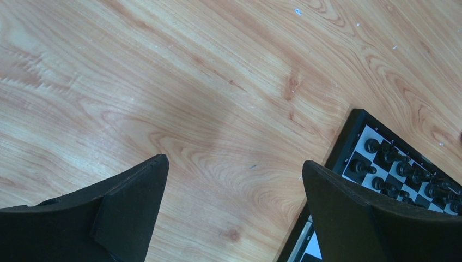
Query: Relative to my gripper, is the board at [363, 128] on the left or the right?
Result: right
Query: What's the remaining forward stroke to the board? (Unit: cm) Digits only.
Result: 9.8
